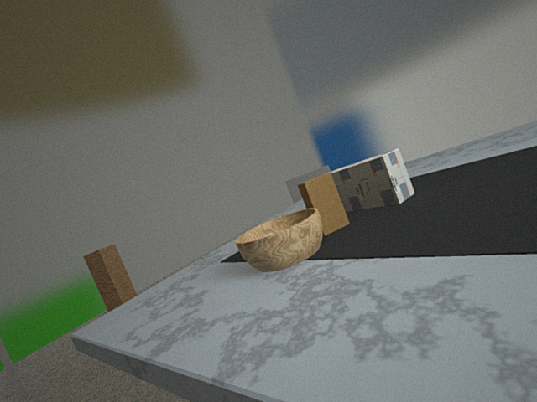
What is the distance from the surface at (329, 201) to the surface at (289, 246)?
117 mm
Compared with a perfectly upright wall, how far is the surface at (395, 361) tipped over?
90 deg
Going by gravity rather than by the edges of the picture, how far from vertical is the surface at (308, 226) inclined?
3 deg
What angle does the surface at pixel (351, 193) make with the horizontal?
90 deg
